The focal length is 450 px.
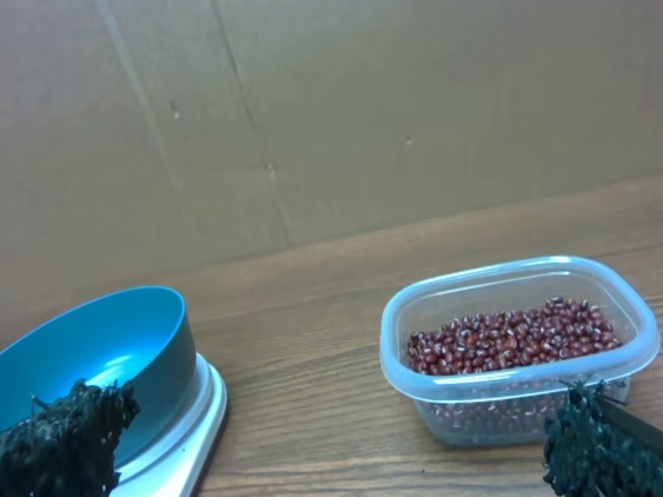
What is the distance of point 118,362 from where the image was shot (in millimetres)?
405

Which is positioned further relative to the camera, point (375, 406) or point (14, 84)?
point (14, 84)

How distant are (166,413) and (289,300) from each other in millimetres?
228

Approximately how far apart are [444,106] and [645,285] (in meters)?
0.303

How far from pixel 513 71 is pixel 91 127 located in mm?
558

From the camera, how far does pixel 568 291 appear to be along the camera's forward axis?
0.319 m

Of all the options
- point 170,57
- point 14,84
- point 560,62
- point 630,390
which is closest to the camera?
point 630,390

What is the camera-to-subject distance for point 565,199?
561mm

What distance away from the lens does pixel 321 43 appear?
0.542 meters

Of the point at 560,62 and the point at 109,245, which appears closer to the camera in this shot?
the point at 560,62

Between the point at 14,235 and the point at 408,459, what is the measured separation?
70.8cm

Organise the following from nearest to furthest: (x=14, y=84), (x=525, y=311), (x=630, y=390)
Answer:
(x=630, y=390), (x=525, y=311), (x=14, y=84)

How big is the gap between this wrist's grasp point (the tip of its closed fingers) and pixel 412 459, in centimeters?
22.9

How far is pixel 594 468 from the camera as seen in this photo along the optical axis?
0.082 meters

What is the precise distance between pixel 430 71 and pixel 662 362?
15.50 inches

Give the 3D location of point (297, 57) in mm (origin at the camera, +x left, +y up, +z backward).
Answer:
(41, 236, -552)

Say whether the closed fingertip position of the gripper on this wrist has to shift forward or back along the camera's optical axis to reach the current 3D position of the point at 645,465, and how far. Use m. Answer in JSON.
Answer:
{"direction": "back", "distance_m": 0.027}

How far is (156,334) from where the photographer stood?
400 mm

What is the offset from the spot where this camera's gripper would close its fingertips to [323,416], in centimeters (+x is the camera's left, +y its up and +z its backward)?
(0.8, -9.6, -25.3)

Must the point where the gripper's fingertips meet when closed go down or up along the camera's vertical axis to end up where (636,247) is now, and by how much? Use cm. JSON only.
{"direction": "up", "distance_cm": 3.5}

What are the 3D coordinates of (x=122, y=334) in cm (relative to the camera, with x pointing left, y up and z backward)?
(18.9, -7.8, -40.8)

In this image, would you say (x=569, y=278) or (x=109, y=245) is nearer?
(x=569, y=278)

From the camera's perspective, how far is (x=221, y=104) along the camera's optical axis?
58.8cm

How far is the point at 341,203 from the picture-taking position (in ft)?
2.050

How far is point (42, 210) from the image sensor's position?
0.686 metres

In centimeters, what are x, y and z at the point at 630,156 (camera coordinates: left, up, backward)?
(-37.9, 11.6, -55.2)

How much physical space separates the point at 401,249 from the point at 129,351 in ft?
1.067
